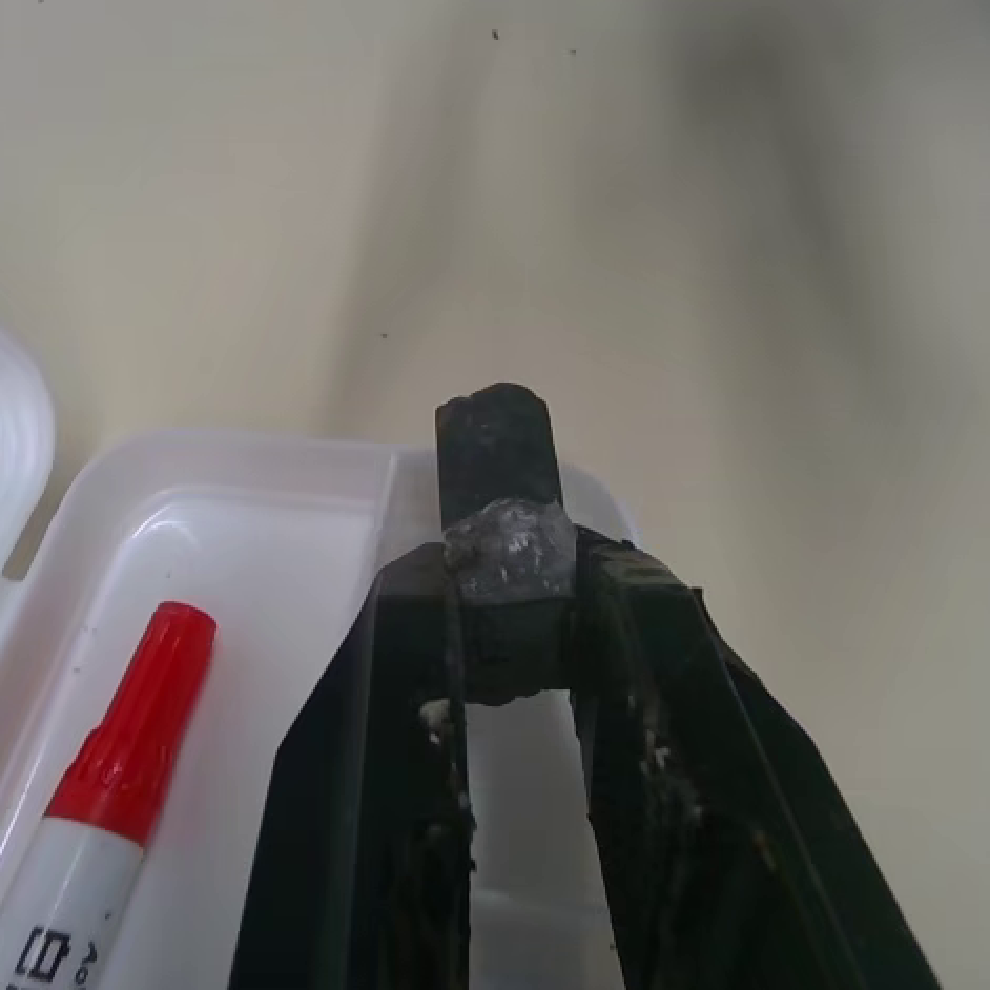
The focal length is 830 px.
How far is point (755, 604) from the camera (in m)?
0.129
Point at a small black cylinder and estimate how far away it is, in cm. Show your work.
Position in the image: (499, 478)
Edges: (493, 384), (526, 694)
Span in pixels = √((526 - 493)² + (694 - 384)²) = 312 px
Real span ≈ 4.0 cm
Depth = focal length × real span / span in pixels = 830 × 4.0 / 312 = 10.6 cm
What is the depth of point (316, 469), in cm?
14.8
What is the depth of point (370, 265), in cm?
18.1
